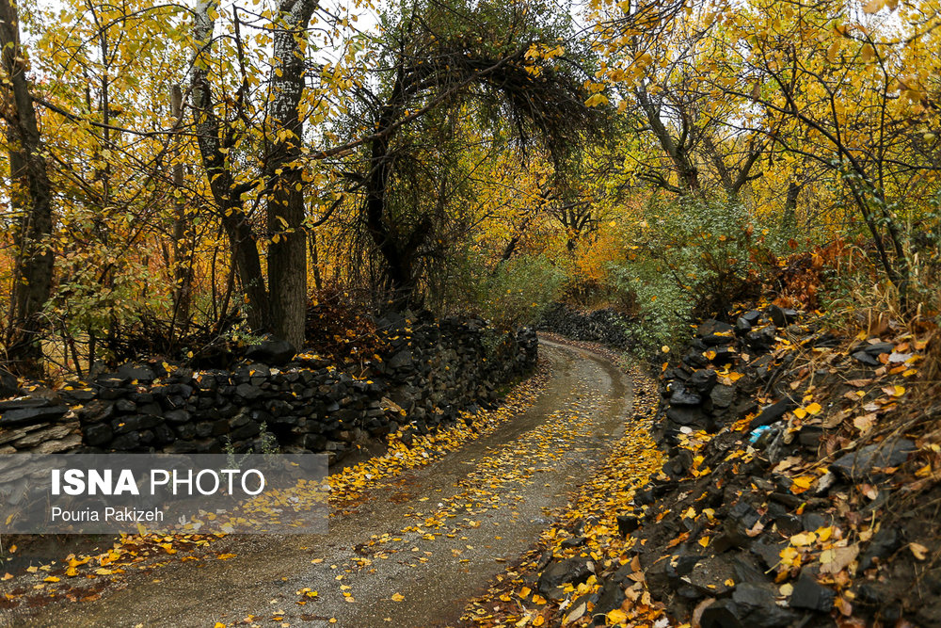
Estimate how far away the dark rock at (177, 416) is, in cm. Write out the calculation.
Edges: (164, 418), (191, 415)
Physical size: about 29.4 cm
Size in the image = sqrt((191 - 164)^2 + (418 - 415)^2) = 27 px
Focal length: about 500 px
Depth = focal length * physical size / size in the image = 500 * 29.4 / 27 = 544.4 cm
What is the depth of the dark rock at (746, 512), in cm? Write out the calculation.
Edges: (734, 506), (755, 523)
Physical size: about 15.9 cm
Size in the image = sqrt((755 - 734)^2 + (523 - 506)^2) = 27 px
Depth = focal length * physical size / size in the image = 500 * 15.9 / 27 = 294.4 cm
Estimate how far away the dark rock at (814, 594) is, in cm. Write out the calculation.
Edges: (793, 588), (833, 599)
Physical size: about 18.5 cm
Size in the image = sqrt((833 - 793)^2 + (599 - 588)^2) = 41 px
Depth = focal length * physical size / size in the image = 500 * 18.5 / 41 = 225.6 cm
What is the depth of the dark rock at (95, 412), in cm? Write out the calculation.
Edges: (81, 410), (113, 410)
Physical size: about 31.7 cm
Size in the image = 113 - 81 = 32 px
Depth = focal length * physical size / size in the image = 500 * 31.7 / 32 = 495.3 cm
